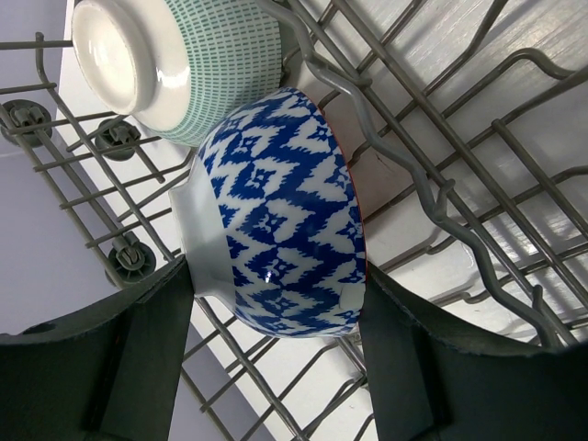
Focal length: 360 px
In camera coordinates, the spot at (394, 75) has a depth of 156 mm.
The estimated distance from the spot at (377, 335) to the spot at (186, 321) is 67 mm.
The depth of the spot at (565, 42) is 121 mm.
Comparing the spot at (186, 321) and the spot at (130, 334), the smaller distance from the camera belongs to the spot at (130, 334).
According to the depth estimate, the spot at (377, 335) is 109 mm from the camera.
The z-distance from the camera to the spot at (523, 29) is 127 mm.
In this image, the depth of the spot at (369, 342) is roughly 118 mm.
